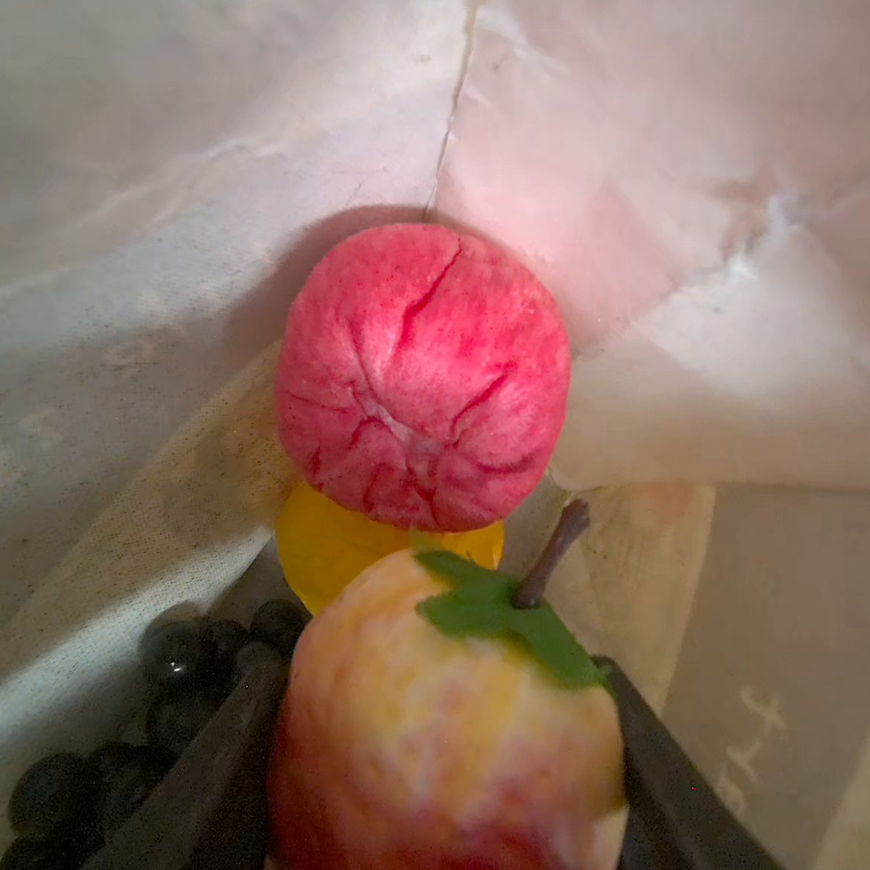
Which has the larger depth value, the orange-yellow fruit seen at (x=320, y=557) or the yellow-red fruit seen at (x=444, y=758)?
(1) the orange-yellow fruit (2) the yellow-red fruit
-> (1)
How wide must the gripper open to fit around the red bumpy fruit seen at (x=420, y=373)?
(1) 5.8cm (2) 10.5cm
-> (1)
